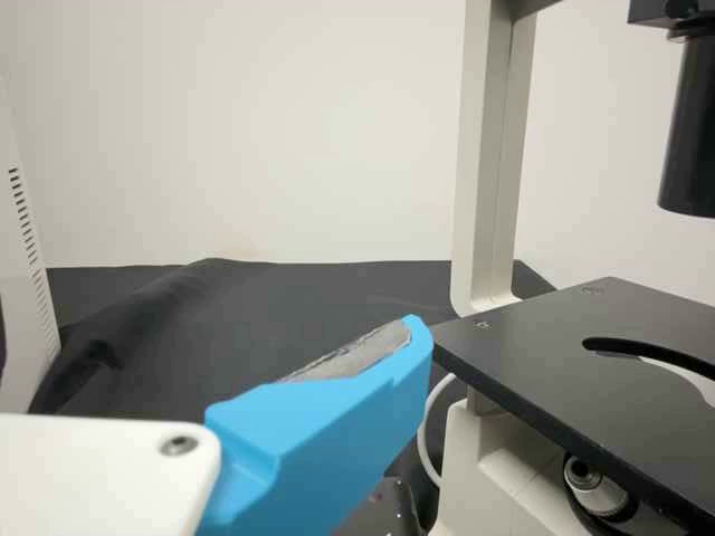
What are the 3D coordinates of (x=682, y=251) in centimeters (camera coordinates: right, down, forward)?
(55.4, -2.9, 82.7)

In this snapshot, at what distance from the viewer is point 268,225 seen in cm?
89.4

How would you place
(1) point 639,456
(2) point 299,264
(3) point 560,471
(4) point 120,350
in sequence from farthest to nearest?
(2) point 299,264 → (4) point 120,350 → (3) point 560,471 → (1) point 639,456

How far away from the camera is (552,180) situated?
805 mm

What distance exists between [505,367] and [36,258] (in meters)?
0.558

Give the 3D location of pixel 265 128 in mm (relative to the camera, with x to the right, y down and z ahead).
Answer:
(-151, -243, 843)

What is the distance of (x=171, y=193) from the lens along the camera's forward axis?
2.916 feet

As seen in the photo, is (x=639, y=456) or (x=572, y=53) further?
(x=572, y=53)

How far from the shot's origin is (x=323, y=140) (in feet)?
2.760

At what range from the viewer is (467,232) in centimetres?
28.7

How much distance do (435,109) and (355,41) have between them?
16.8 centimetres

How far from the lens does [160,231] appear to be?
2.993 ft

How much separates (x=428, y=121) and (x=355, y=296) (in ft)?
1.047

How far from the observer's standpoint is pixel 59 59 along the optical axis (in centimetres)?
82.7

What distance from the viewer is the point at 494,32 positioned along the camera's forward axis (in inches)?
9.77

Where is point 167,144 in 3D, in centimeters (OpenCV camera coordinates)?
(-32.7, -22.0, 86.1)

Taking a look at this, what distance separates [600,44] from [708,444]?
2.306ft

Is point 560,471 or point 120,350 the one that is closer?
point 560,471

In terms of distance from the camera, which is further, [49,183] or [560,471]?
[49,183]

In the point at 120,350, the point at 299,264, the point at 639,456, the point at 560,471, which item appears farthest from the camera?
the point at 299,264

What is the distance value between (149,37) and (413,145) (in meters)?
0.472

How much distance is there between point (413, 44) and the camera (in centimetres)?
78.4

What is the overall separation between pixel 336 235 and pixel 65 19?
570 mm
